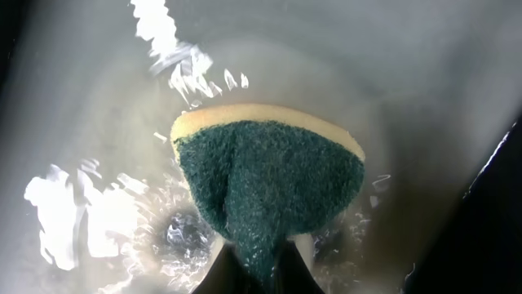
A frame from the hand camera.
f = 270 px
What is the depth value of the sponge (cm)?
8.8 cm
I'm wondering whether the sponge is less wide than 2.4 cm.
no
